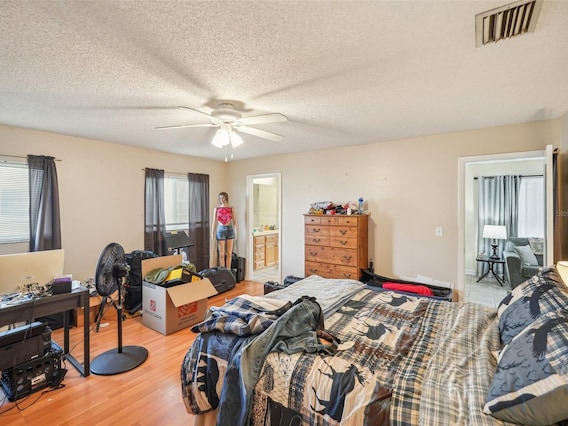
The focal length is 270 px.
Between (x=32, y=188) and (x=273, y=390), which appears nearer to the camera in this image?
(x=273, y=390)

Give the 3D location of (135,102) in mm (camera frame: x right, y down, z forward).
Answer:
(-1335, -990, 2398)

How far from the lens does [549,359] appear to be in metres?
1.08

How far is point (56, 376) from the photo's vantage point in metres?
2.13

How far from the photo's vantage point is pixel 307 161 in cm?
473

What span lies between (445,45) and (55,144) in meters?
4.27

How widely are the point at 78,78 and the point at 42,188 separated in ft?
6.88

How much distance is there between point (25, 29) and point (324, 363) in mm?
2334

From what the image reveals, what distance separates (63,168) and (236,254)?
319 cm

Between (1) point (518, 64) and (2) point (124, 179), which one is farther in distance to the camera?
(2) point (124, 179)

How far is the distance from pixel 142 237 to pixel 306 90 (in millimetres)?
3578

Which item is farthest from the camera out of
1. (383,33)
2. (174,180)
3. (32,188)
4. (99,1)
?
(174,180)

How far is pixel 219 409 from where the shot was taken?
140cm

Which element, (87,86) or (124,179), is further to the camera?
(124,179)

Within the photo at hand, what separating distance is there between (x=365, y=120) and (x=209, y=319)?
2.52m

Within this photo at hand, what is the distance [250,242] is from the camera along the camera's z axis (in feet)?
18.2

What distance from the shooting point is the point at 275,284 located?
3953mm

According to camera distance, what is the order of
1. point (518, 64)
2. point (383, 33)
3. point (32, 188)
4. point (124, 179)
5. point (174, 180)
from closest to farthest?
point (383, 33)
point (518, 64)
point (32, 188)
point (124, 179)
point (174, 180)

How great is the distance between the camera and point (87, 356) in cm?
226

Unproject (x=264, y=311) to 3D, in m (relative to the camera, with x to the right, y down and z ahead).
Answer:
(-0.13, 0.66, 1.83)

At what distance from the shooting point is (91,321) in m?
3.24

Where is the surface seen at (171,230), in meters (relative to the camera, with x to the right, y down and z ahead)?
(-2.03, 0.31, 4.85)

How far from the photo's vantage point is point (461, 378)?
4.36 ft
